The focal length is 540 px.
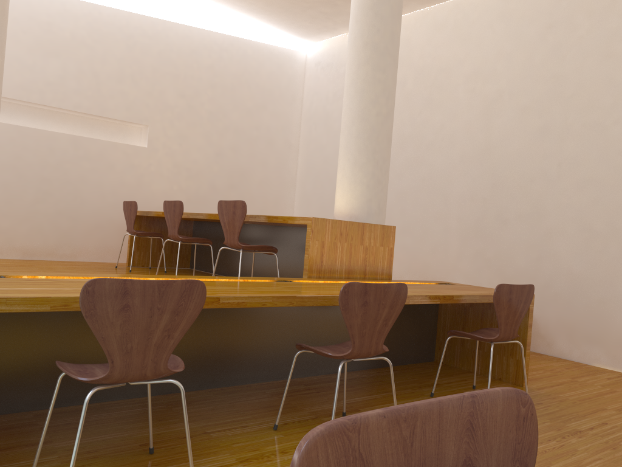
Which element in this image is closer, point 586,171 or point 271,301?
point 271,301

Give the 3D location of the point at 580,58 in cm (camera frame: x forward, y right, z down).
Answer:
(466, 233, -151)

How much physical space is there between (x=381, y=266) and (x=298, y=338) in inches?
33.4

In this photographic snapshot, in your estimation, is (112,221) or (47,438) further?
(112,221)

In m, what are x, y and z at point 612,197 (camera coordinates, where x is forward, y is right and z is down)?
(4.37, 2.45, -0.29)

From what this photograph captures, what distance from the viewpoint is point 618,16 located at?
444 centimetres

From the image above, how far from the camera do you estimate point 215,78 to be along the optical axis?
691 cm

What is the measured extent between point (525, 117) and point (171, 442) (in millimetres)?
4304

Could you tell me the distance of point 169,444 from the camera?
212 cm

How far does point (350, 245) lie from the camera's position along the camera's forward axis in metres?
3.55

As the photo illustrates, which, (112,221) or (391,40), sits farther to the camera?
(112,221)

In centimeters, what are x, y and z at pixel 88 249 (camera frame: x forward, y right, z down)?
(604, -250, 17)

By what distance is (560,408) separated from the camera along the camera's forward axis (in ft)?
10.1

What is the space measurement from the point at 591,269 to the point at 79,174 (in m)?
5.19

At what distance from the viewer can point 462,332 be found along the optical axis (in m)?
2.97

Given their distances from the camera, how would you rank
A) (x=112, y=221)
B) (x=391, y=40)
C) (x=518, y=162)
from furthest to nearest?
(x=112, y=221) → (x=518, y=162) → (x=391, y=40)

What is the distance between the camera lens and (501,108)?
5.23 meters

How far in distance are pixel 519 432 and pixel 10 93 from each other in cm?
610

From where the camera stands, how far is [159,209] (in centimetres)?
653

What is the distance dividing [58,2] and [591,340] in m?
6.15

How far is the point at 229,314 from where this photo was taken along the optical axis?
9.68 feet

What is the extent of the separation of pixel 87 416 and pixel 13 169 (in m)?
4.08

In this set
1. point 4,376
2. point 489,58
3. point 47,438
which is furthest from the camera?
point 489,58
